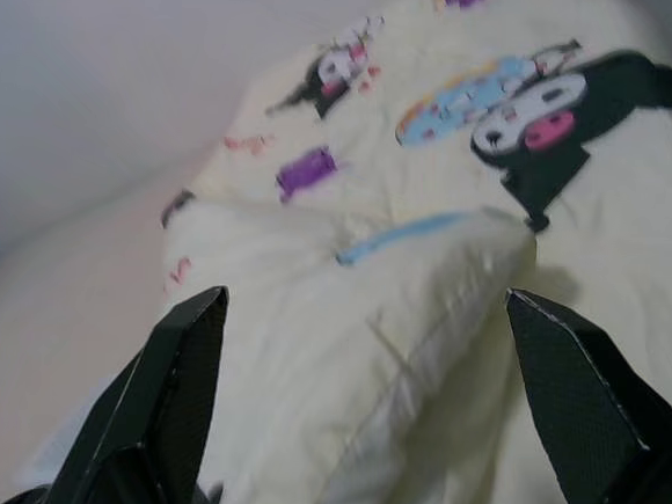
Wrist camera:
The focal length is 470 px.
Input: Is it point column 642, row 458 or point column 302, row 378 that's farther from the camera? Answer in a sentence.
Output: In this photo, of point column 642, row 458 and point column 302, row 378, the more distant one is point column 302, row 378.
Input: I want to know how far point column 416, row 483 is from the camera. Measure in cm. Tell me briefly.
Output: Point column 416, row 483 sits 21.9 centimetres from the camera.
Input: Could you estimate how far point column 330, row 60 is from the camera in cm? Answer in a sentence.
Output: The range from the camera to point column 330, row 60 is 86.2 centimetres.
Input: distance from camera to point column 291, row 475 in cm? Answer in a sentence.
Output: Measured from the camera, point column 291, row 475 is 18.7 centimetres away.
